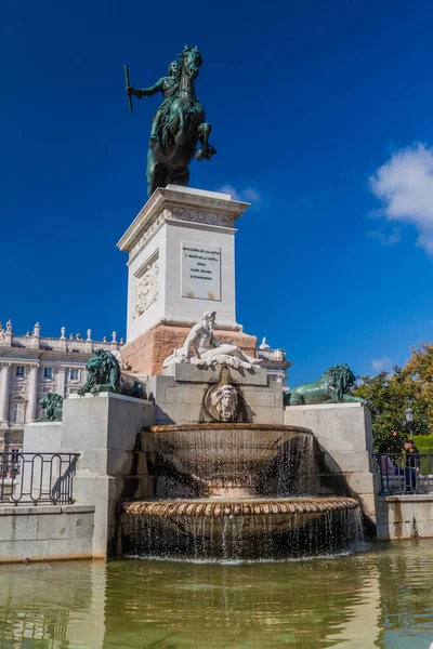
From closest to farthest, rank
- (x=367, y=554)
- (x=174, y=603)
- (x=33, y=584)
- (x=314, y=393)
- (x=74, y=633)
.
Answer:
1. (x=74, y=633)
2. (x=174, y=603)
3. (x=33, y=584)
4. (x=367, y=554)
5. (x=314, y=393)

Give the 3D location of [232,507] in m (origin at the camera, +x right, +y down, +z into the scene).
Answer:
(0.21, 2.49, 8.59)

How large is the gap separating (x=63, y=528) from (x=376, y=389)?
29435 mm

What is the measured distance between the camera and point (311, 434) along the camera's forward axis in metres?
11.5

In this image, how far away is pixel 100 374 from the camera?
35.5ft

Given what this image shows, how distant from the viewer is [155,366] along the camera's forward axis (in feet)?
42.4

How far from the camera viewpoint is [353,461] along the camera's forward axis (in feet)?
38.4

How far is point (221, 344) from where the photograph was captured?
43.2 feet

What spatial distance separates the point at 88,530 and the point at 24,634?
4.44 metres

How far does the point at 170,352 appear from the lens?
1308cm

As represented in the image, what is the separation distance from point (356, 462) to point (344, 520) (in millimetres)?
1912

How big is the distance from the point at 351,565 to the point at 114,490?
374cm

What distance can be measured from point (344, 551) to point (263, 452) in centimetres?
197

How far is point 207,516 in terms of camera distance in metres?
8.56

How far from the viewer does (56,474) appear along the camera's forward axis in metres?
11.9

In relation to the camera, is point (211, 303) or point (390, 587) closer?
point (390, 587)

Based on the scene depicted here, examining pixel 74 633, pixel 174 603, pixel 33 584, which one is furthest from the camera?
pixel 33 584

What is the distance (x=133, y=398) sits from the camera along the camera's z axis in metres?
11.0

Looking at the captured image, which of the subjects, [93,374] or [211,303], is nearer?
[93,374]

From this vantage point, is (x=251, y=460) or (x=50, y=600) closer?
(x=50, y=600)

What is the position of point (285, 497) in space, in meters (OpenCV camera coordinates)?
(1.19, 2.98, 10.90)

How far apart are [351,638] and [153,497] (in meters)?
6.34

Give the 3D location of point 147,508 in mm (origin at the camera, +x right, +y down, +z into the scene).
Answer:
(-998, 2680, 9172)
